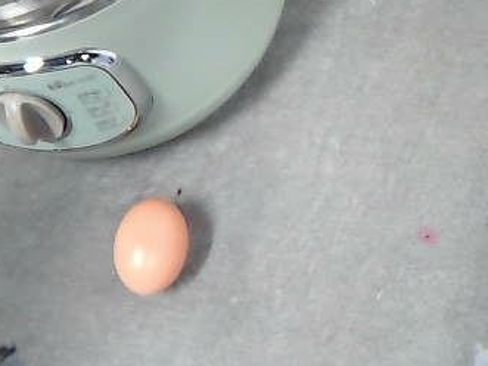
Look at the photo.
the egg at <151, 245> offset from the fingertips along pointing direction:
23 centimeters.
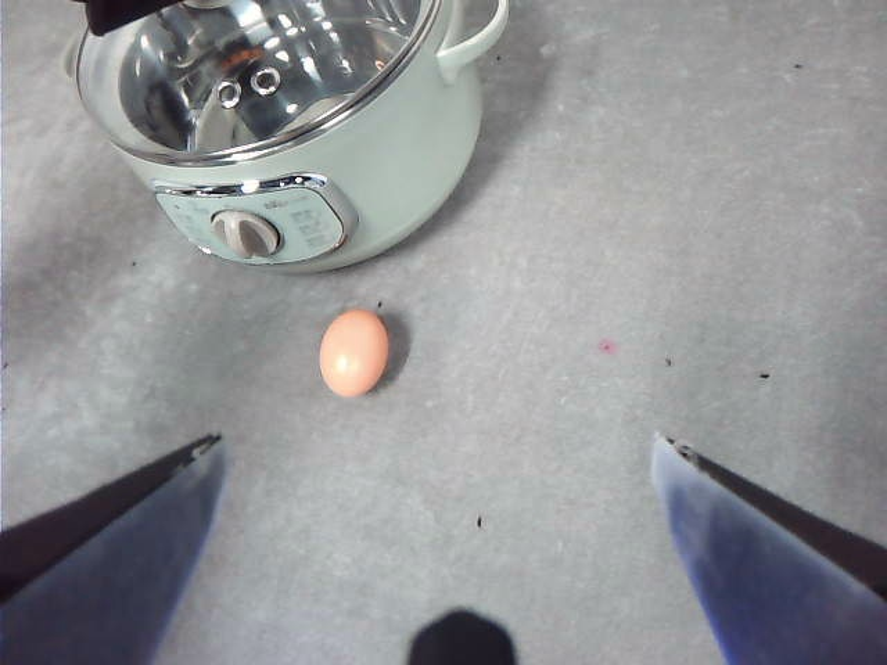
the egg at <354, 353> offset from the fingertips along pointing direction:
24 centimeters.
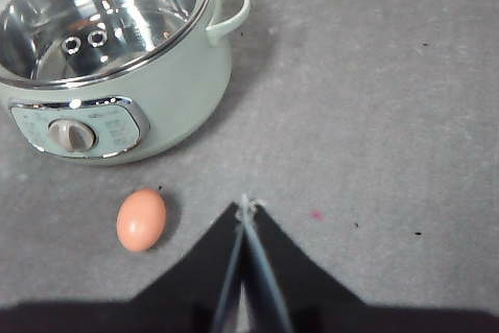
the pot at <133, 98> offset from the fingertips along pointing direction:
27 centimeters.
